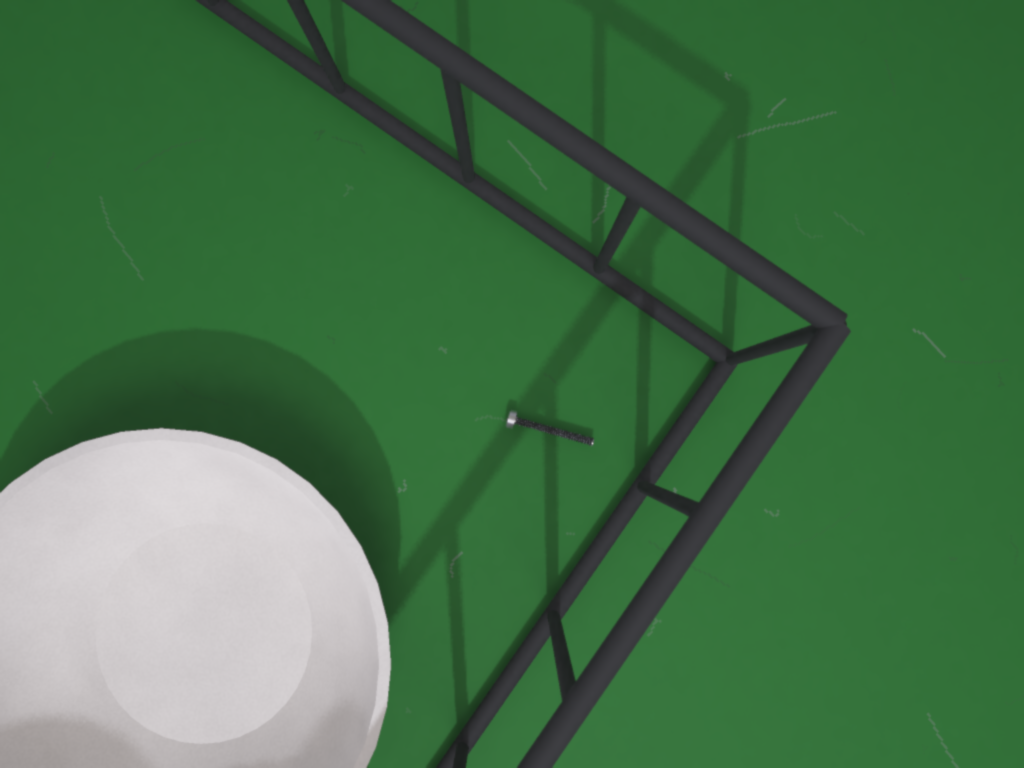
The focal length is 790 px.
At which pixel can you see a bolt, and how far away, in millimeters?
(546, 429), 242 millimeters

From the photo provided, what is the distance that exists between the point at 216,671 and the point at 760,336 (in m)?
0.195

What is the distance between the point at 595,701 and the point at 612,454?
10.0 cm

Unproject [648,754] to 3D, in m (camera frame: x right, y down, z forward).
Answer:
(0.041, 0.112, 0.240)

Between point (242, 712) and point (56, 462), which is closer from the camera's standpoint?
point (56, 462)

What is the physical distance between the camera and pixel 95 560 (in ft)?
0.773

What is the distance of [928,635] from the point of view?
0.242 metres

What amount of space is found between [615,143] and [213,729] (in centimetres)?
21.7

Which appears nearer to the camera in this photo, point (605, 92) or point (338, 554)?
point (338, 554)

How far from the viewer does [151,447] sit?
213 mm

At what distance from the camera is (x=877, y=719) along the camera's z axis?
9.46 inches

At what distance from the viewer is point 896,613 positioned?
24.2 centimetres

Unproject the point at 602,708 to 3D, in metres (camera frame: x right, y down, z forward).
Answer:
(0.027, 0.099, 0.241)

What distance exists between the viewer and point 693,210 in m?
0.161

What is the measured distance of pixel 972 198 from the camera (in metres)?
0.249

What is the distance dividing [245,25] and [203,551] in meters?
0.163

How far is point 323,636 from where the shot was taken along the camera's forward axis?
235mm
